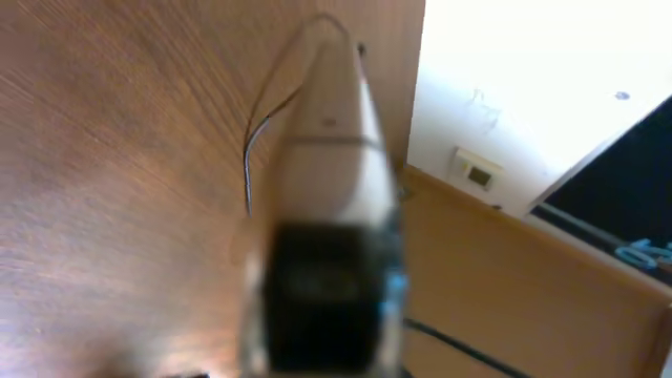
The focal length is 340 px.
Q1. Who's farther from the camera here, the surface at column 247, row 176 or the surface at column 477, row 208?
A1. the surface at column 477, row 208

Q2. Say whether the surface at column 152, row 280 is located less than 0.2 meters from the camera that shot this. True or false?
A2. false

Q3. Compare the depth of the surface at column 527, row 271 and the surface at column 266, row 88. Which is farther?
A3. the surface at column 527, row 271

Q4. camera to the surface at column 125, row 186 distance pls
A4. 0.270 meters

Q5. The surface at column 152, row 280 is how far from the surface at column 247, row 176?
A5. 0.149 meters

